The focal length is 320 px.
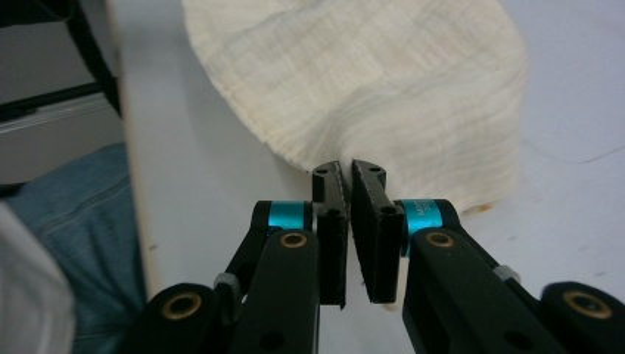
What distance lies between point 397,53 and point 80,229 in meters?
0.311

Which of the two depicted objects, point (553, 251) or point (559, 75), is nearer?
point (553, 251)

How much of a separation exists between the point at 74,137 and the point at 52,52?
1.982 ft

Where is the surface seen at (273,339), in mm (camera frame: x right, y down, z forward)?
(-6, 24, 47)

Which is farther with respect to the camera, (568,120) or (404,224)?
(568,120)

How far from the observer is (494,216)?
19.6cm

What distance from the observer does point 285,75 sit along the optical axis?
0.619 feet

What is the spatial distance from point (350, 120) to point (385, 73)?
5.1 centimetres

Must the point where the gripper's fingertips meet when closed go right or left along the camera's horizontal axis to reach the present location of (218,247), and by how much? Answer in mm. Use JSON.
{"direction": "left", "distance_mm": 65}

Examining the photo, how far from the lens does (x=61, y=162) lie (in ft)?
3.568

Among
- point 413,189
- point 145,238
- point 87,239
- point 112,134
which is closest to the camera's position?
point 413,189

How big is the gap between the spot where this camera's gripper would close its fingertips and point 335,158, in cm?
4.3

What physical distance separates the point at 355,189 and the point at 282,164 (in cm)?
12.6

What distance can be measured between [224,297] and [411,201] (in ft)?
0.174

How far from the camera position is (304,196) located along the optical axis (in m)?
0.210

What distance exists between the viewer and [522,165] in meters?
0.216

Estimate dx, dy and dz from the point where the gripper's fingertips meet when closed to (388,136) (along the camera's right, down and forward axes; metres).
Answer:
(0.028, -0.026, 0.044)

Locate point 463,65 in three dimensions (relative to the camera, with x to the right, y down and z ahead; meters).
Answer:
(0.090, -0.066, 0.189)

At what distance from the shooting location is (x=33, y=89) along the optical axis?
1289mm

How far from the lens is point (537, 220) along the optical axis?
192 millimetres

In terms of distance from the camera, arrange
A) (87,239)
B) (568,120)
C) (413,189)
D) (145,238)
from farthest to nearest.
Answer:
(87,239) → (568,120) → (145,238) → (413,189)

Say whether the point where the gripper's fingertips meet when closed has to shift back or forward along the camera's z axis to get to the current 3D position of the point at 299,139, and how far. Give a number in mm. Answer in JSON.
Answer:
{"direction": "forward", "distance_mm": 63}

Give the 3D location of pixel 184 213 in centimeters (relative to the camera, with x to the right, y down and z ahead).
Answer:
(-8.3, 2.4, 20.9)

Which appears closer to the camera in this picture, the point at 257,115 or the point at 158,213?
the point at 257,115

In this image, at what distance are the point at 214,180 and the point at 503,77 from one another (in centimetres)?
19.0

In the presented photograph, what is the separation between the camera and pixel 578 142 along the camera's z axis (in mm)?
225

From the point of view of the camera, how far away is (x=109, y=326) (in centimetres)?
26.7
